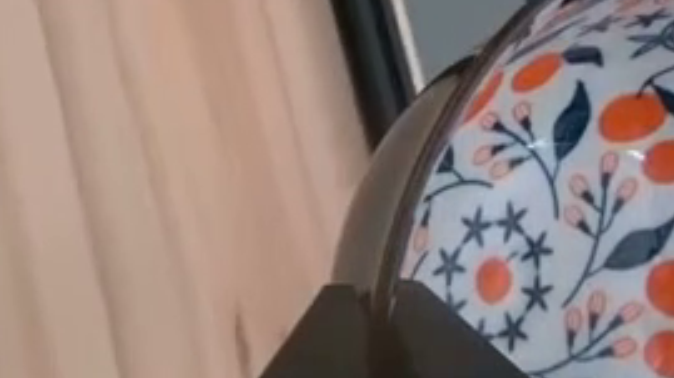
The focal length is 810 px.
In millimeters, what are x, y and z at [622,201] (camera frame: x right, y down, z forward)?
(53, 2, 155)

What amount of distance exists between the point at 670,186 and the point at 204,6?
234 mm

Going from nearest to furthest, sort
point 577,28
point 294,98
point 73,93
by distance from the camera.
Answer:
point 577,28 < point 73,93 < point 294,98

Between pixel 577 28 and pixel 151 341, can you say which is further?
pixel 151 341

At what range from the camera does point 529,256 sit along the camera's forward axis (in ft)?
0.491

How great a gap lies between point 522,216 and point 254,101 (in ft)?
0.706

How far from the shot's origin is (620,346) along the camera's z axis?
15.5cm

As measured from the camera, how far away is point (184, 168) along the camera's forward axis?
1.073 feet

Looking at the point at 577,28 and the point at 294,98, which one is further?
the point at 294,98

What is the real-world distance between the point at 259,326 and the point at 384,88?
121 mm

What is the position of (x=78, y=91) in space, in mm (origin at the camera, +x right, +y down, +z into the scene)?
(-100, -38, 309)

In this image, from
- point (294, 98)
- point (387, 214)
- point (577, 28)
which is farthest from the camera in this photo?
point (294, 98)

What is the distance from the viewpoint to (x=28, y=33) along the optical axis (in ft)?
0.992

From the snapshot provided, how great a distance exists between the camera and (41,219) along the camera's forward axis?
295 millimetres

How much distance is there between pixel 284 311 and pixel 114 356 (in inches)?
2.92

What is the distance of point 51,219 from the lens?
29.7cm

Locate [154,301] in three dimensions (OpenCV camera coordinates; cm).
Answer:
(-7.2, 4.4, 31.3)

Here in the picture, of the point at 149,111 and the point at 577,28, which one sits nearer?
the point at 577,28

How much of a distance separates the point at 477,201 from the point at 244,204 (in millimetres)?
206

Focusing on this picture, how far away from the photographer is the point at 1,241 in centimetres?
28.7

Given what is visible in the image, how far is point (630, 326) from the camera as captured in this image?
0.512 ft

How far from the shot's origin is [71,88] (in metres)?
0.308

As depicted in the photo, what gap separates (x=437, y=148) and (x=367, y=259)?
17 mm
